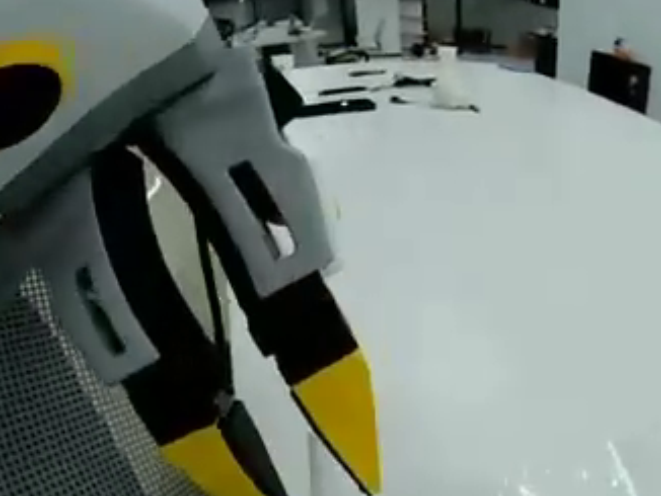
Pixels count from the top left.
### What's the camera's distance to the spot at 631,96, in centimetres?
180.9 centimetres.

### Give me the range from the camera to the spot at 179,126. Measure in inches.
Its depth is about 3.9 inches.

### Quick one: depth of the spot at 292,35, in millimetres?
4603 millimetres or so.

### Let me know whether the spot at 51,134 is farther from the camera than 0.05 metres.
yep

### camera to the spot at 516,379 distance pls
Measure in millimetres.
Estimated at 243 millimetres.

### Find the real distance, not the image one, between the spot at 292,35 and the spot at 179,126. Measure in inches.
Straight line: 203.5 inches.

